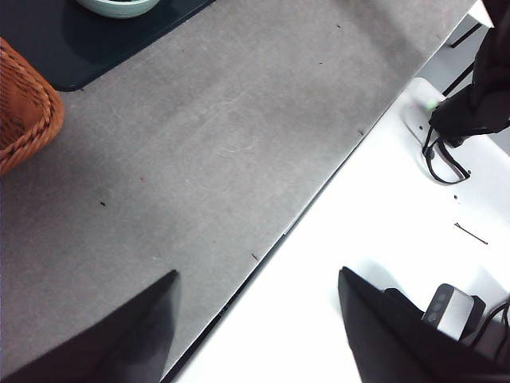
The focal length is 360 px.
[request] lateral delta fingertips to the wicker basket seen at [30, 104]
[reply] left by 19.5 centimeters
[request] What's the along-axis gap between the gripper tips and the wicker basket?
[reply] 20.8 centimeters
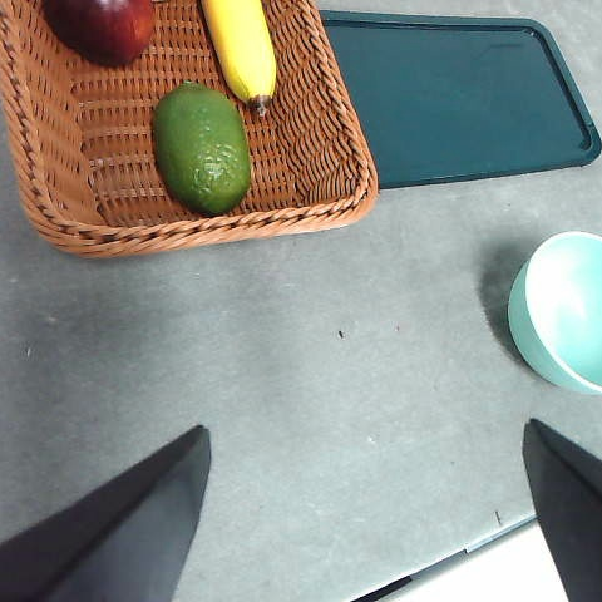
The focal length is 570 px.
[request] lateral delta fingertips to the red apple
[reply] left by 15.6 centimeters
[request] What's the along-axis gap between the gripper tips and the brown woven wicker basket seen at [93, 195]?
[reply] 23.9 centimeters
